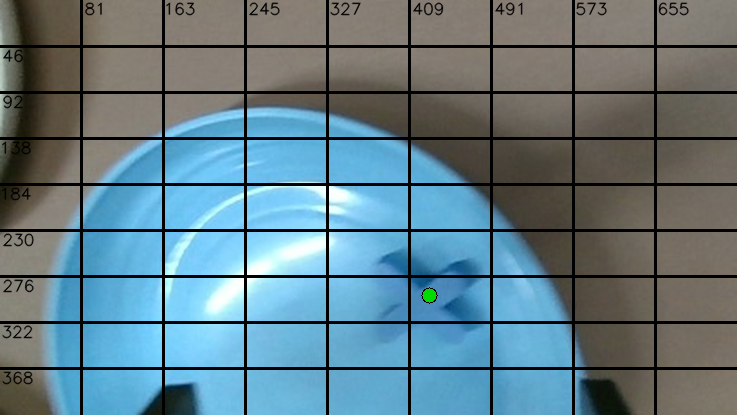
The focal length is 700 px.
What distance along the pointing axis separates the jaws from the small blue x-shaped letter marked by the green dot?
About 6.9cm.

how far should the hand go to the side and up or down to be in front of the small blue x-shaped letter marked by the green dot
Right by 0.9cm / up by 0.1cm.

